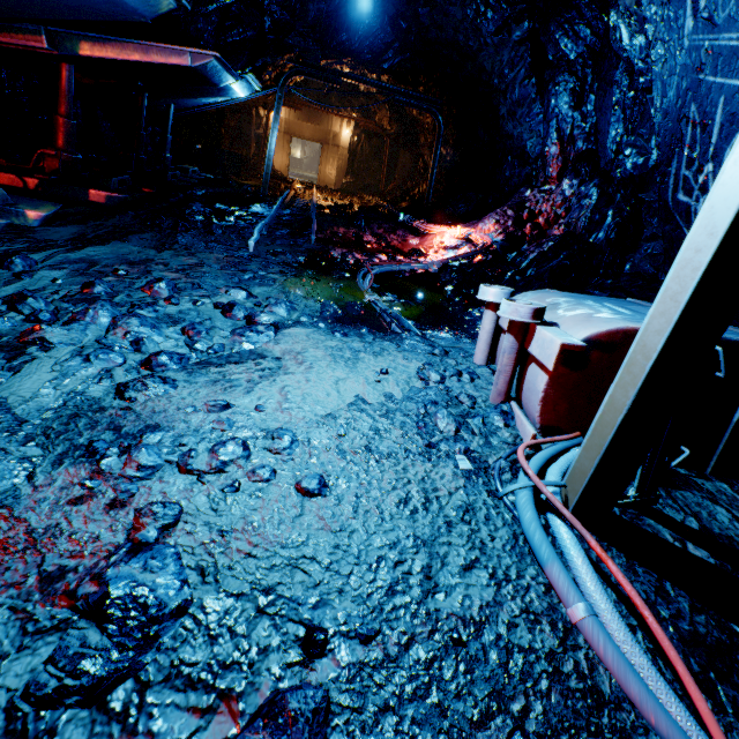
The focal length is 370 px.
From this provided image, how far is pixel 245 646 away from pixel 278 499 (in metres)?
0.49

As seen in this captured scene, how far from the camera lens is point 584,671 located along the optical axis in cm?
109

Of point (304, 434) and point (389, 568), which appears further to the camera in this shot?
point (304, 434)

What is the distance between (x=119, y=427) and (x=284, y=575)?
1.02 metres

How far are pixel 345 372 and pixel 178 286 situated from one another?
189 centimetres

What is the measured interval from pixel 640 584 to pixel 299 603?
1293mm

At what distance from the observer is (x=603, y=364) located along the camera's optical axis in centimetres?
204

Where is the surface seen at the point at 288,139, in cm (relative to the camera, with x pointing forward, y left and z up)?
(2181, 481, 1360)

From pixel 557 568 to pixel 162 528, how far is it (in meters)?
1.36

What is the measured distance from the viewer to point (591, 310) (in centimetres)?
237

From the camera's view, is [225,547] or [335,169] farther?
[335,169]

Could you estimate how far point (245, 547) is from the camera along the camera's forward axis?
122 centimetres

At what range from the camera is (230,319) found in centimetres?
302

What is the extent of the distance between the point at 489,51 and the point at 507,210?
3308mm

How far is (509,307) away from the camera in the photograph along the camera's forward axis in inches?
86.5

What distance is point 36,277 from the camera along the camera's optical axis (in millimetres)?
2805

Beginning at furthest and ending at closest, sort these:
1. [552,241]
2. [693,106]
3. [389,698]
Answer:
[552,241] → [693,106] → [389,698]

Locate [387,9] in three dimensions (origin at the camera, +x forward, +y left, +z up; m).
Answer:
(7.67, -0.37, 7.46)

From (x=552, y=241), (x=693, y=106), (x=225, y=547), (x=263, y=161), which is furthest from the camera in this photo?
(x=263, y=161)

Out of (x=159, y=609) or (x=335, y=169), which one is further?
(x=335, y=169)

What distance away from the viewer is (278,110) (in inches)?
421

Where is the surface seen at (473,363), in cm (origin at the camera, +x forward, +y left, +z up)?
(304, -86, 5)

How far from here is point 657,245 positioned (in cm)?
434
